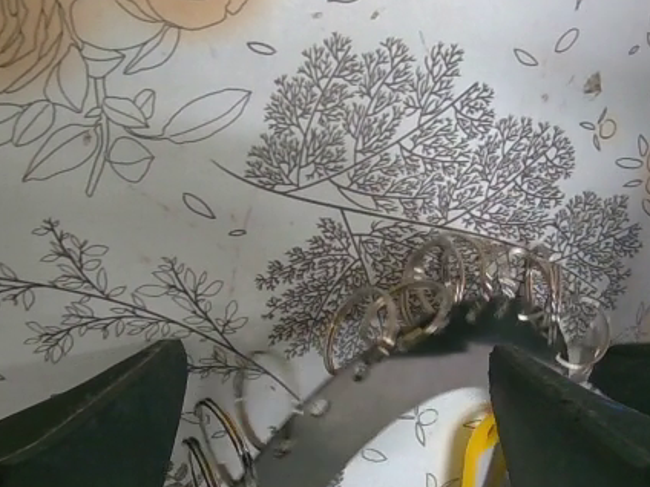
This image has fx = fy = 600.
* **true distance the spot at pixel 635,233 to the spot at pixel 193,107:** 14 centimeters.
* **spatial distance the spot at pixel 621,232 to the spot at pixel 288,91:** 11 centimeters.
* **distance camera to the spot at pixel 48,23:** 12 centimeters.
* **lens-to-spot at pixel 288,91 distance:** 14 centimeters.
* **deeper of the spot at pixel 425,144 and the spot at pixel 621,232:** The spot at pixel 621,232.
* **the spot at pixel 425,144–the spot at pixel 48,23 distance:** 9 centimeters.
